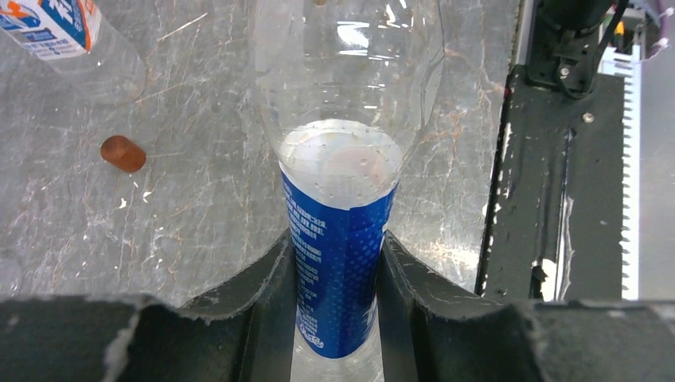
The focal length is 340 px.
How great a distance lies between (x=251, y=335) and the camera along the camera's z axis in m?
0.06

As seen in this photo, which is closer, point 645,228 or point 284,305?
point 284,305

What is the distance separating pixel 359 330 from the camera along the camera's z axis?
13.4 cm

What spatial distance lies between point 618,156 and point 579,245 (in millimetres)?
103

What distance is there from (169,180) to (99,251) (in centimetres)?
9.3

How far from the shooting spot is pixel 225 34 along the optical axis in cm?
41.3

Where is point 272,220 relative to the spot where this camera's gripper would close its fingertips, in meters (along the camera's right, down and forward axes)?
(-0.066, 0.008, 0.182)

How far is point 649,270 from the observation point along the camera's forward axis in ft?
0.97

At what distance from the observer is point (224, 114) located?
0.37 m

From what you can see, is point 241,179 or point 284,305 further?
point 241,179

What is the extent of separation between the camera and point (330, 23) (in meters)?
0.10

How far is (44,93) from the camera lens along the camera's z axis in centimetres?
39.6

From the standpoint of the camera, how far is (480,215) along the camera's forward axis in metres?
0.32

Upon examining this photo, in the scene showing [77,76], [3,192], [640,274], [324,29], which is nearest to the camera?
[324,29]

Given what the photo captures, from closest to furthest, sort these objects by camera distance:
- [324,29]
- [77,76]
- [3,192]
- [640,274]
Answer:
[324,29] → [640,274] → [77,76] → [3,192]

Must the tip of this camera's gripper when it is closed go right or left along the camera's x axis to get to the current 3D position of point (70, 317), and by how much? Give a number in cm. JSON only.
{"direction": "left", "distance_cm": 2.5}

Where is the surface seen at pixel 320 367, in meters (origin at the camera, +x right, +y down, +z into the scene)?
(-0.019, 0.146, 0.286)

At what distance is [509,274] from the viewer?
30.3 centimetres

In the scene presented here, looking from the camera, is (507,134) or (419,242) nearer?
(419,242)

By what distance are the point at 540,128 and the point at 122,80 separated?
43.9 cm

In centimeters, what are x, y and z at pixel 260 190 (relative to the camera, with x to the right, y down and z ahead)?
(-8.2, -0.1, 34.2)

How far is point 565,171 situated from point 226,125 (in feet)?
1.14

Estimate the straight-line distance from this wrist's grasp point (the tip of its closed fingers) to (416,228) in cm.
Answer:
18.7

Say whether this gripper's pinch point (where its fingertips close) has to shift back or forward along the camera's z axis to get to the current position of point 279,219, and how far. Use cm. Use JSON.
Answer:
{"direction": "forward", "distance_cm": 18.2}

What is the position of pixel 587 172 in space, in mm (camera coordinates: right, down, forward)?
(236, -19, 328)

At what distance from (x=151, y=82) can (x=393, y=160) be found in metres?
0.39

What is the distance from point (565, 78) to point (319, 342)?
1.232 feet
